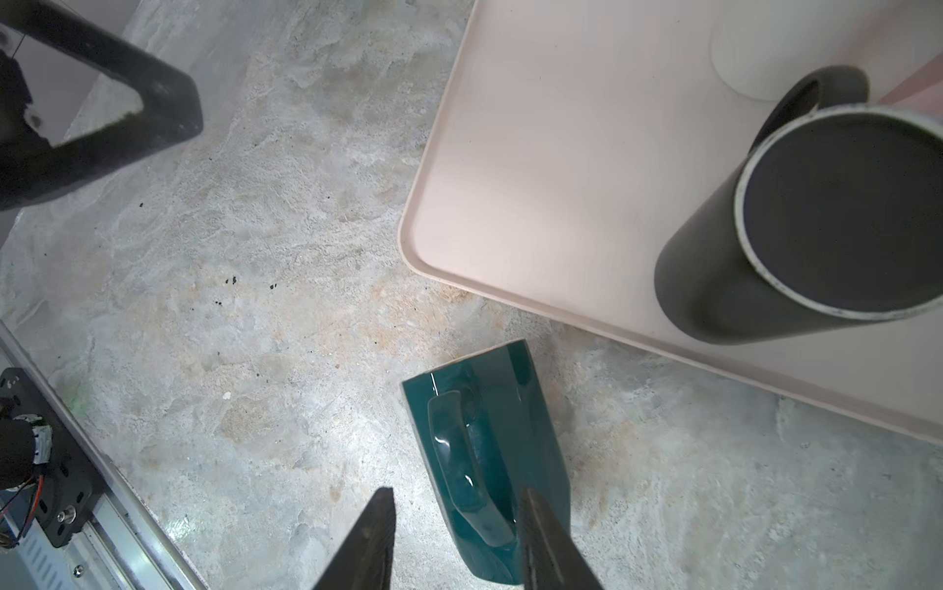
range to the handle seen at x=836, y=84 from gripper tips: 0.226 m
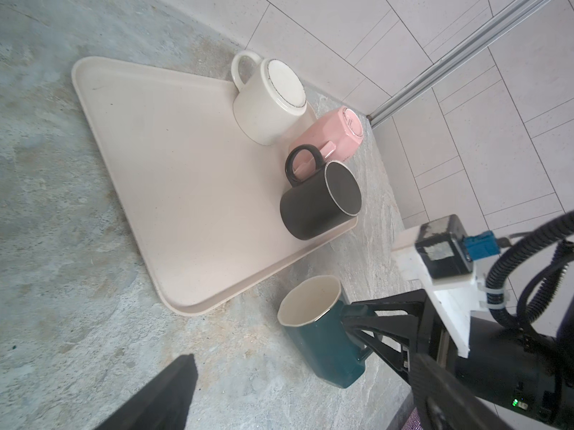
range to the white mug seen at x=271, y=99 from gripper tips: 0.305 m
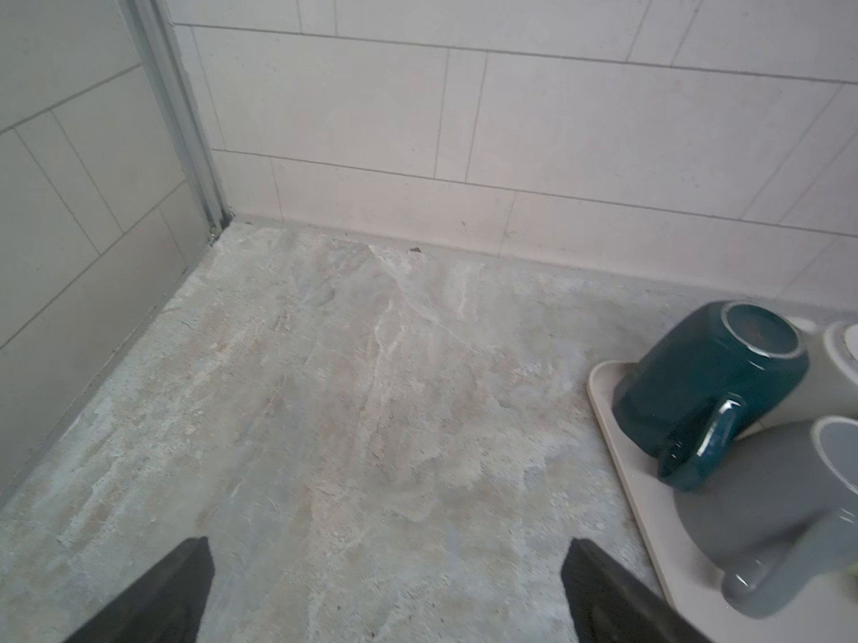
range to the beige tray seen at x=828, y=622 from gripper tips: 0.347 m
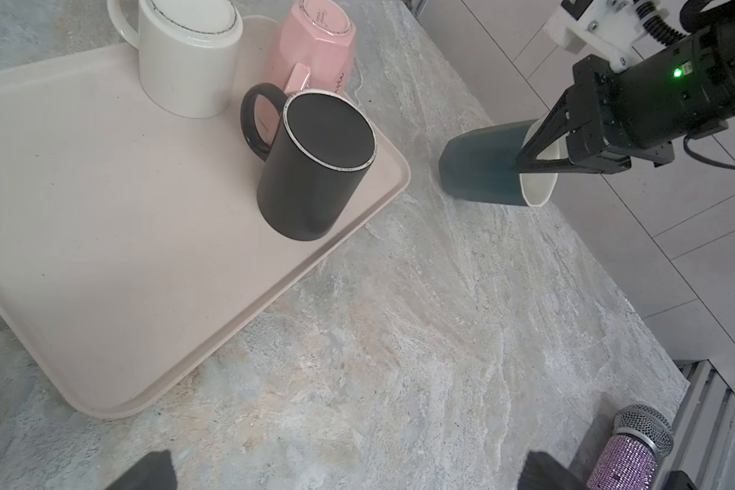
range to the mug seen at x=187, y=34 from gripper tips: 0.320 m
